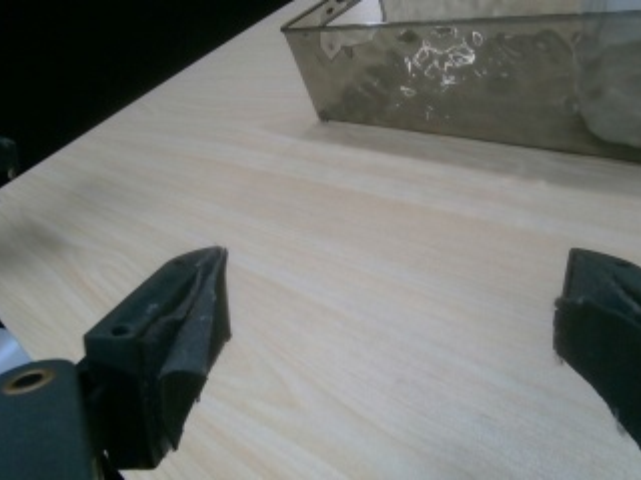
Q1. how far away is the point at [279, 173] from the point at [369, 387]
(a) 34cm
(b) 19cm
A1. (b)

Q2. What's farther from the viewpoint: the point at [279, 173] or the point at [459, 143]?
(a) the point at [279, 173]
(b) the point at [459, 143]
A2. (a)

Q3. Looking at this photo, what's the depth of the point at [329, 99]?
(a) 23cm
(b) 34cm
A3. (b)

Q4. quick check: the point at [381, 59] or the point at [369, 387] closer to cam?
(a) the point at [369, 387]
(b) the point at [381, 59]
A4. (a)

Q5. Find the distance between the point at [149, 457] and the camera.
(a) 11cm
(b) 5cm
(c) 7cm
A5. (c)

Q6. Now find how far the point at [381, 59] is from the point at [329, 99].
(a) 15cm
(b) 7cm
A6. (b)

